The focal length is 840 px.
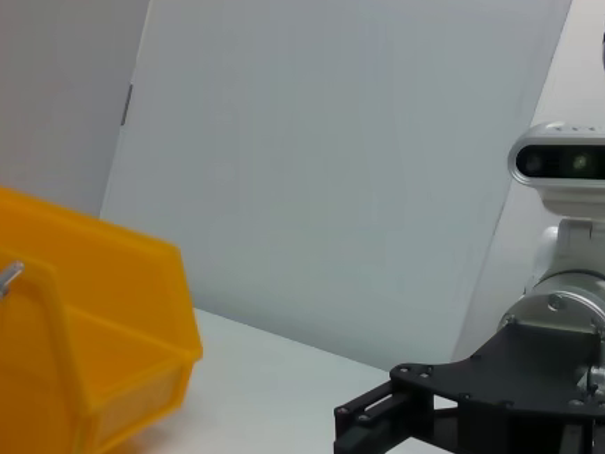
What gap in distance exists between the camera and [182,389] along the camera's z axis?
20.25 inches

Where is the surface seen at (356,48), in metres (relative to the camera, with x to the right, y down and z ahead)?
(0.052, -0.174, 0.841)

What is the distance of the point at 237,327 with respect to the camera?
0.84m

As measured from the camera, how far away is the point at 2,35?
0.65 meters

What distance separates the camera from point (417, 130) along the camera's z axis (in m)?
0.84

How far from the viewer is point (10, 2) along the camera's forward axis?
0.65 metres

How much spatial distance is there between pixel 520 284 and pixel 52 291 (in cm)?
213.5

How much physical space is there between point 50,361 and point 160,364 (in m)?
0.09

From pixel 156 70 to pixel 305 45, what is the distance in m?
0.16

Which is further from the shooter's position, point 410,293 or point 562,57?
point 562,57

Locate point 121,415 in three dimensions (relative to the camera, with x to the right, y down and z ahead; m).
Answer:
(-0.096, 0.100, 0.442)

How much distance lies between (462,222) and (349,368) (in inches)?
7.13

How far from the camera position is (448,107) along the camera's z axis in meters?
0.83

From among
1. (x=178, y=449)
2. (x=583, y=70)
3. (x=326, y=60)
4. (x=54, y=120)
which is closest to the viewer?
(x=178, y=449)

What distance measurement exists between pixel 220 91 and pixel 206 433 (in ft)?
1.35

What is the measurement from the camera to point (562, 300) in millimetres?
425

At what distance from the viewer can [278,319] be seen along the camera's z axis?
877 millimetres

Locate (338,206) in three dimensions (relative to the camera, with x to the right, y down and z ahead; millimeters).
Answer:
(36, -20, 857)

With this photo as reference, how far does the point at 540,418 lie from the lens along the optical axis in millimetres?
350

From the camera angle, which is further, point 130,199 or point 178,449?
point 130,199

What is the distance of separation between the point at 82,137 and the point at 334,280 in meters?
0.29

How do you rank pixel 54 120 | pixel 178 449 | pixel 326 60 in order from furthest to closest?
1. pixel 326 60
2. pixel 54 120
3. pixel 178 449

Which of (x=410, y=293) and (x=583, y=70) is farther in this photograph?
(x=583, y=70)
